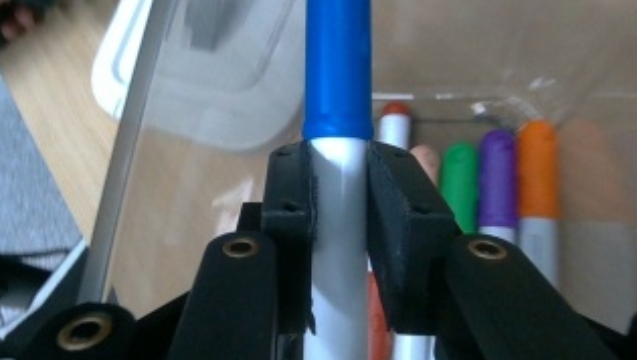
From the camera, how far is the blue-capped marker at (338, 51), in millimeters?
102 mm.
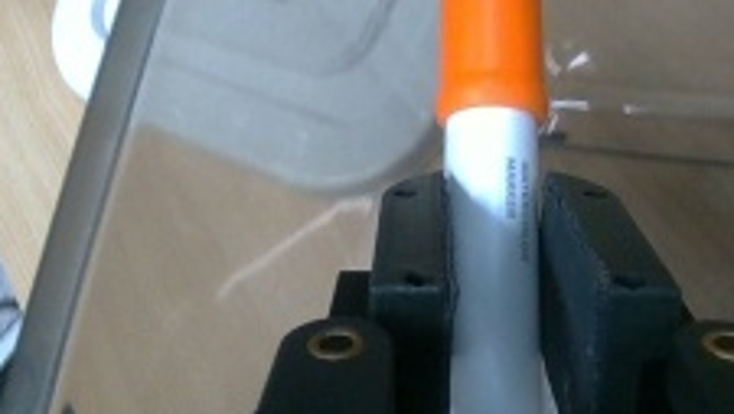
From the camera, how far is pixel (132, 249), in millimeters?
262 mm.
